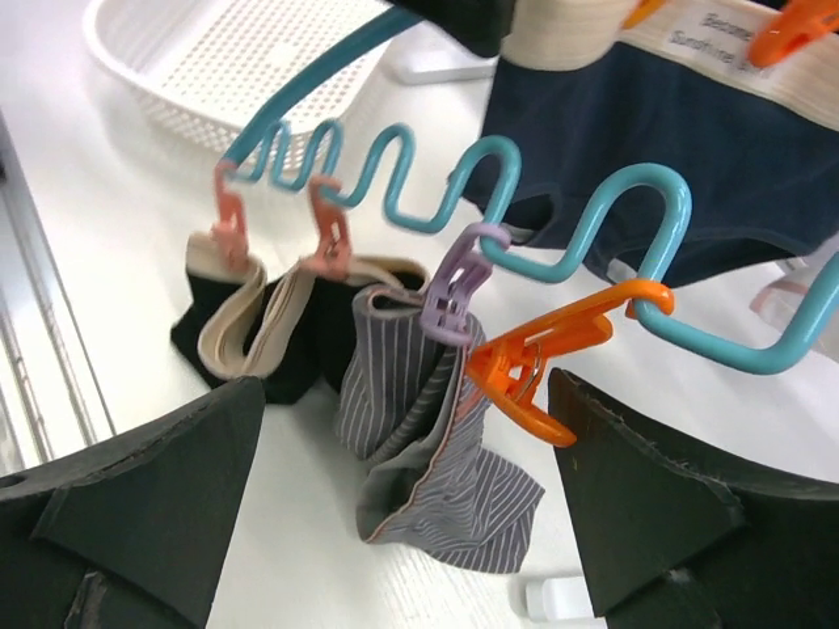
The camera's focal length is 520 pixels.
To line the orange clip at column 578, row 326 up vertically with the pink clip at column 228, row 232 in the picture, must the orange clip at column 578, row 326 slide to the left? yes
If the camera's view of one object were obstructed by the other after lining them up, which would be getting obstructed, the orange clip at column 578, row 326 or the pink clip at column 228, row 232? the pink clip
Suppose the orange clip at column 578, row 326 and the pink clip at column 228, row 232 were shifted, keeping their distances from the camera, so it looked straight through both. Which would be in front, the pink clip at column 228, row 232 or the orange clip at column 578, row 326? the orange clip
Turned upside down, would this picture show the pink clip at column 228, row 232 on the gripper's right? yes
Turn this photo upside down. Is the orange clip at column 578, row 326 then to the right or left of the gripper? left
